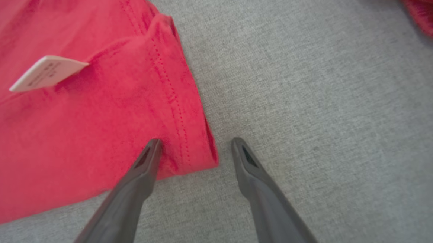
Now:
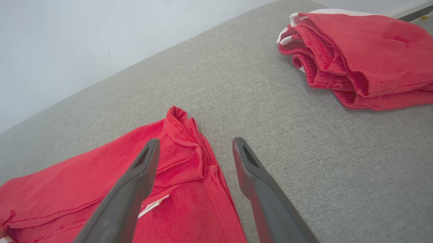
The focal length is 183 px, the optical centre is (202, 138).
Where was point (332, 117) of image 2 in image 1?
[401, 53]
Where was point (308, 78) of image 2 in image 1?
out of view
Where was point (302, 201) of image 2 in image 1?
[339, 207]
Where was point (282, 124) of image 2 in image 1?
[314, 62]
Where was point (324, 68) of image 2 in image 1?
out of view
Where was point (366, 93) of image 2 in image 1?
out of view
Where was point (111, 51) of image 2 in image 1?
out of view
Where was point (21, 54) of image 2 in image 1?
out of view
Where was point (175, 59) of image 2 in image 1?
out of view
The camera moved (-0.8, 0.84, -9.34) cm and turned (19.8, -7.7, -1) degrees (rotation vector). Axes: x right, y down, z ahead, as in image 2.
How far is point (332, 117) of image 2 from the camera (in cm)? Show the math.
In image 1: (401, 53)
Lens distortion: too large to triangulate
Depth: about 18.4 cm
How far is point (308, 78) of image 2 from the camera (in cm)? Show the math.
In image 1: out of view, so can't triangulate
Depth: about 19.9 cm
